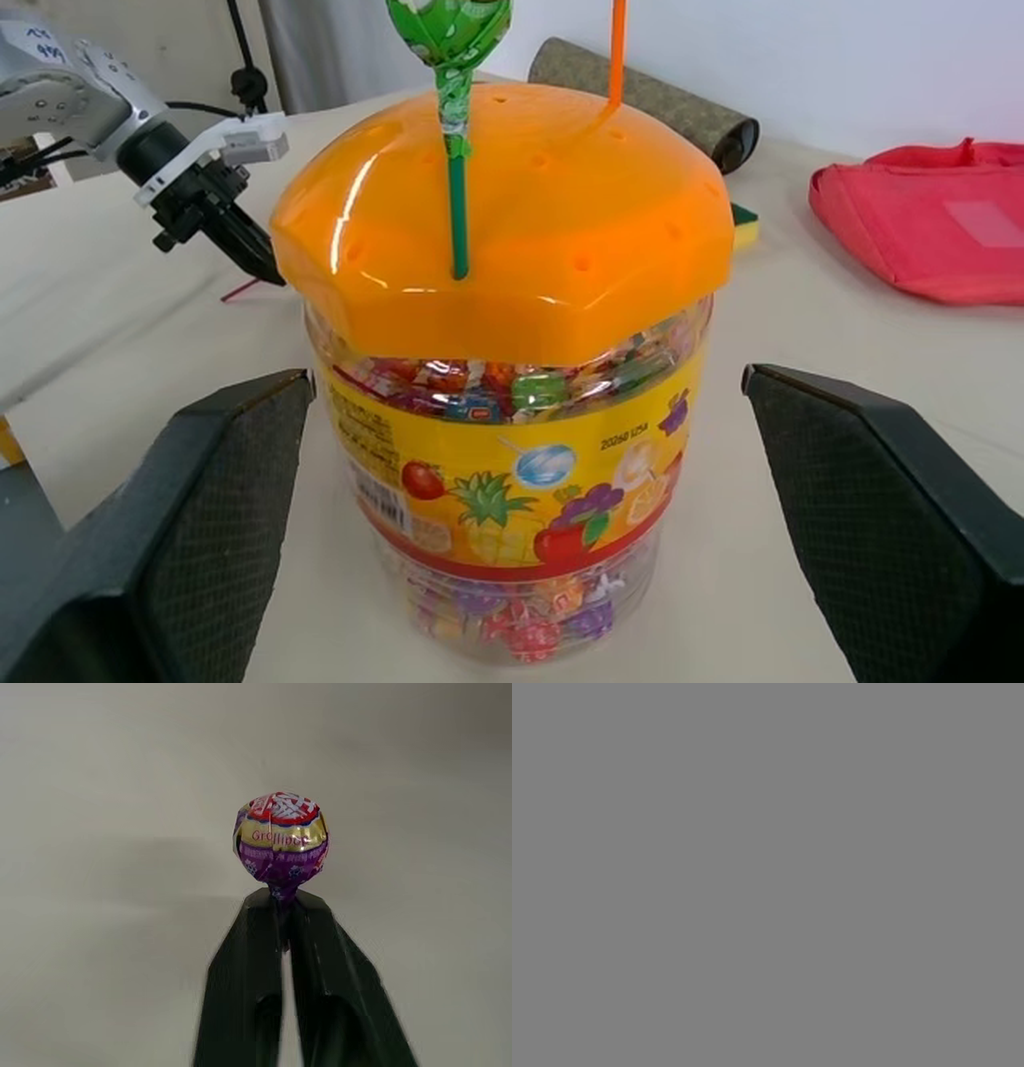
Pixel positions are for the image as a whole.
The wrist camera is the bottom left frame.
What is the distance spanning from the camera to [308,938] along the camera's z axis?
7.1cm

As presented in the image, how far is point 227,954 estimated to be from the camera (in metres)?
0.069

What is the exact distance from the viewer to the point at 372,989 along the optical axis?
0.210 ft

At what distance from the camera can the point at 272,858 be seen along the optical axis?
80 millimetres

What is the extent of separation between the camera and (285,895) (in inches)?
3.34

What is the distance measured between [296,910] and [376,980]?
25 mm

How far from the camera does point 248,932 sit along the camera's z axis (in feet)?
0.236

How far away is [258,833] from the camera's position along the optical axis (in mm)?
82

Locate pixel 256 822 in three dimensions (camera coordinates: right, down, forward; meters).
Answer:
(0.000, -0.014, 0.084)

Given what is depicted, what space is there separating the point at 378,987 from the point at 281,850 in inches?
1.50

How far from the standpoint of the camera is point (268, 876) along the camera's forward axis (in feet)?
0.269

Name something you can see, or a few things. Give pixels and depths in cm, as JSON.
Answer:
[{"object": "purple lollipop", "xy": [280, 840], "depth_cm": 8.1}]

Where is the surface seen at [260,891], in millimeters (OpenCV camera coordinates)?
(1, 5, 88)

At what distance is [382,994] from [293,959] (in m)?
0.024

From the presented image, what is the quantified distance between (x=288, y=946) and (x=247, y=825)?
3.6 centimetres
